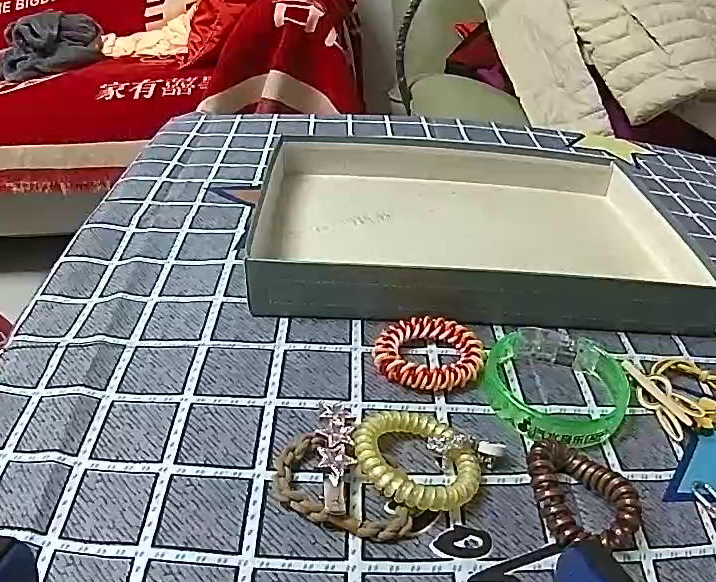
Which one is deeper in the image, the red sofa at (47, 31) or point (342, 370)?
The red sofa at (47, 31)
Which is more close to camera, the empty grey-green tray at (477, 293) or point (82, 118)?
The empty grey-green tray at (477, 293)
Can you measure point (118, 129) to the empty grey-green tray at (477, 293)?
About 101.6 centimetres
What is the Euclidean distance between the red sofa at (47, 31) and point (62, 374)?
About 137.9 centimetres
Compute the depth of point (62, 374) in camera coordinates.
About 28.3 centimetres
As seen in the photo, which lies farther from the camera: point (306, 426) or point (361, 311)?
Point (361, 311)
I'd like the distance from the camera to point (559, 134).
About 65.9 centimetres
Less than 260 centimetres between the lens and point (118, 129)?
Yes
